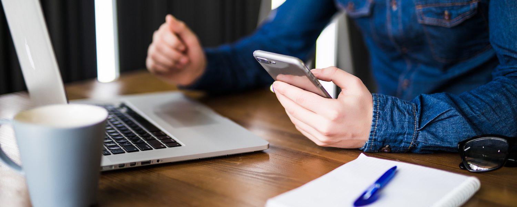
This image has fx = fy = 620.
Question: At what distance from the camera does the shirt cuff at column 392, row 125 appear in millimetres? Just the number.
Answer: 878

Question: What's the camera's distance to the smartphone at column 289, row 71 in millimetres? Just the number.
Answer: 795

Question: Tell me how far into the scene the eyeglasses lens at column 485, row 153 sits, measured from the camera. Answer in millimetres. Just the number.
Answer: 818

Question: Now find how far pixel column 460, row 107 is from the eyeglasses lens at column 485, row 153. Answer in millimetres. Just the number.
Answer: 99

